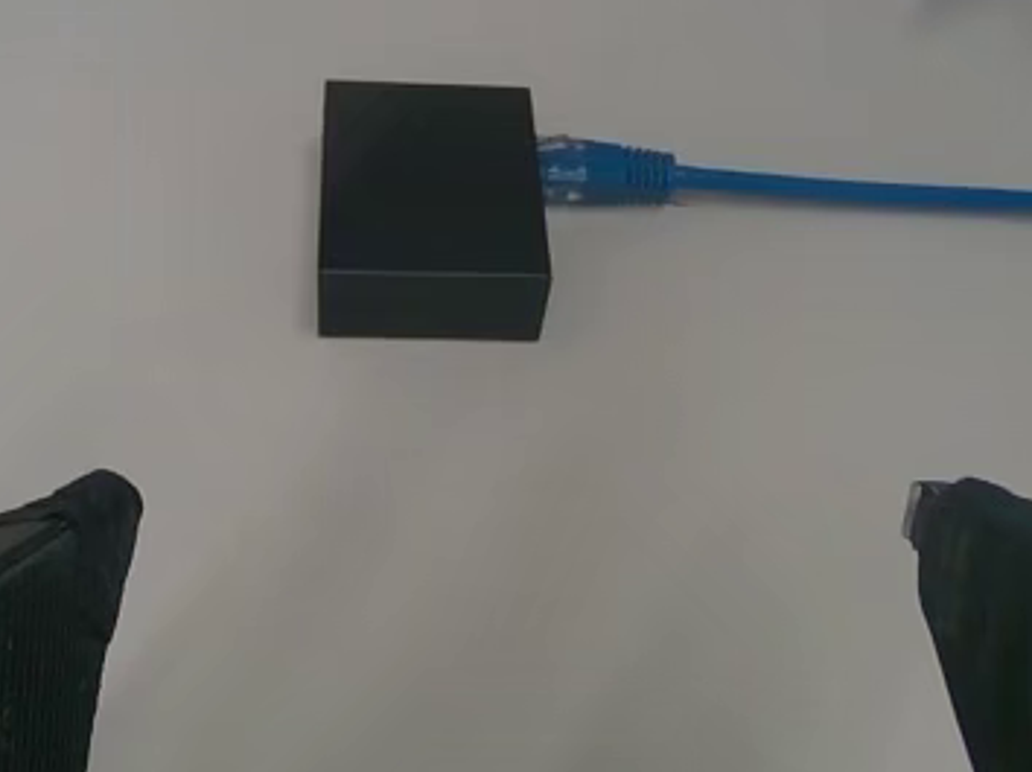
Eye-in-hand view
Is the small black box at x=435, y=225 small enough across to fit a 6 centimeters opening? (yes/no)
Yes.
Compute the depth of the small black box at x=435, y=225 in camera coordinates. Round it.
The small black box at x=435, y=225 sits about 0.22 meters away.
